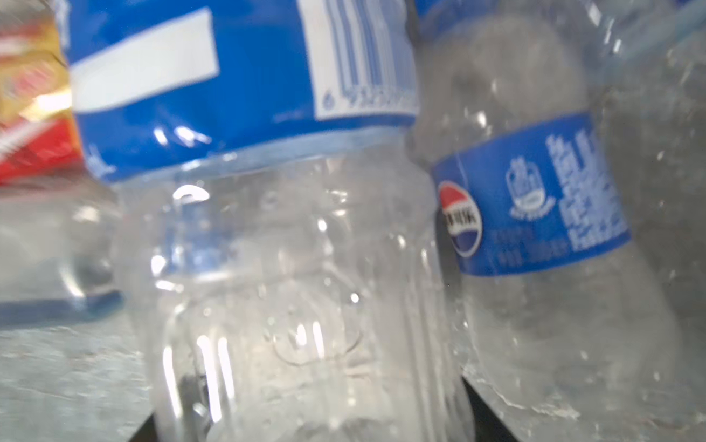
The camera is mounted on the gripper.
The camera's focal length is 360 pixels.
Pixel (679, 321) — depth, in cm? 17.9
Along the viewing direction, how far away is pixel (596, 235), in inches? 4.6
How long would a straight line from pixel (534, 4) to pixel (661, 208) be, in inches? 4.3
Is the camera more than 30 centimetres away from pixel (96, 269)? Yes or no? No.
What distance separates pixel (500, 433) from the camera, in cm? 7.7
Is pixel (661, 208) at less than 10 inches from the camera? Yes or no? Yes.
